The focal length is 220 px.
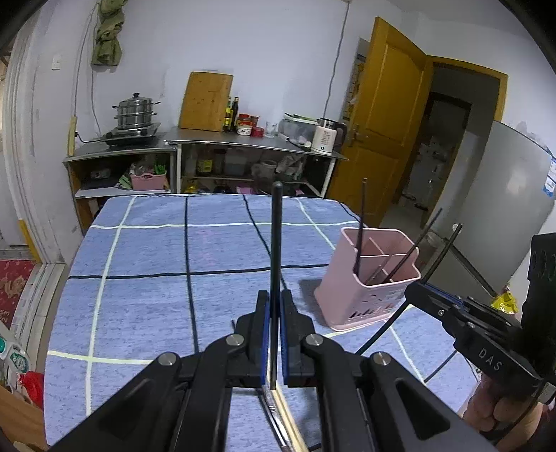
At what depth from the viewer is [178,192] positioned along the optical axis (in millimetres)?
1247

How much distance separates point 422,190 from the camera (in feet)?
11.223

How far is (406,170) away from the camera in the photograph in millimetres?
2962

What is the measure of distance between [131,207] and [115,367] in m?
0.417

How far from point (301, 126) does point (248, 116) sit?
0.397m

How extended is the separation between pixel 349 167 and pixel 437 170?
297.4 cm

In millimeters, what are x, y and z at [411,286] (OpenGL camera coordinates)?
(114, -50, -157)

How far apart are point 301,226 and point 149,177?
3.226ft

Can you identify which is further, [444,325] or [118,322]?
[118,322]

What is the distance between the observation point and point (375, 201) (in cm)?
197.7

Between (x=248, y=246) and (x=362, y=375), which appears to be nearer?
(x=362, y=375)

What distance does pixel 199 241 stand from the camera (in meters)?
0.436

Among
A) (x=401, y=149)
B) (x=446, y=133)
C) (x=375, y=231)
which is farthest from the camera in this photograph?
(x=446, y=133)

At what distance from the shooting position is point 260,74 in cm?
135.4

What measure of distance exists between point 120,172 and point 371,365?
1.492m

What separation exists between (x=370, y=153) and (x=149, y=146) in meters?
1.597

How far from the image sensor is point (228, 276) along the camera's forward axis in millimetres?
370

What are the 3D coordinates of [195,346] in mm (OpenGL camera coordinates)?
(-112, -163, -251)

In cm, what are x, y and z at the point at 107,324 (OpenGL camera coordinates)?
(-25.3, -14.1, -22.6)

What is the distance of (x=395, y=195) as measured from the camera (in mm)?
3110

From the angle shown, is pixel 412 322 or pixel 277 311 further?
pixel 412 322

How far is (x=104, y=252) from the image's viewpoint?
33.5 centimetres

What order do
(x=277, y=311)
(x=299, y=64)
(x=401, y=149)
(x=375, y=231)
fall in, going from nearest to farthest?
(x=277, y=311) < (x=375, y=231) < (x=299, y=64) < (x=401, y=149)
